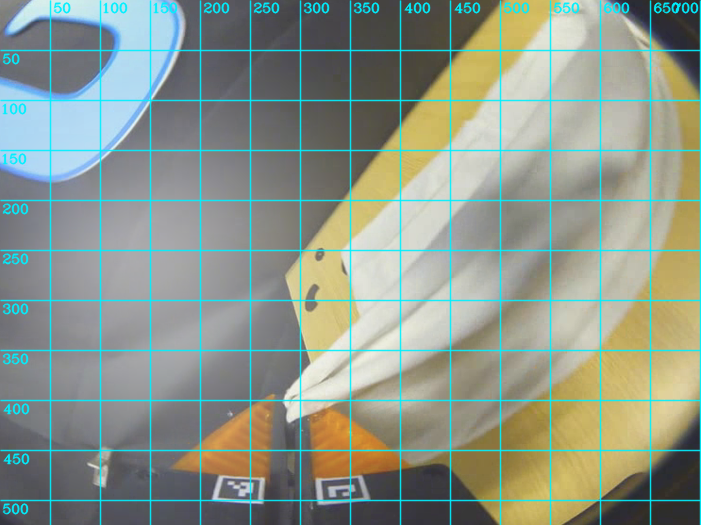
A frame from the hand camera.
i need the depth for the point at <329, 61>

I'd estimate 299 millimetres.

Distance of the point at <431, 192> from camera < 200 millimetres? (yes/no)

no

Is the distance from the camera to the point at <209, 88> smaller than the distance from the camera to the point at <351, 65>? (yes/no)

yes

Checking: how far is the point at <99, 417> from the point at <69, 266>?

roughly 310 millimetres

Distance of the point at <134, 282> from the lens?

About 350 millimetres from the camera.

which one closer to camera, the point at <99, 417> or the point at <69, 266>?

Looks like the point at <69, 266>.

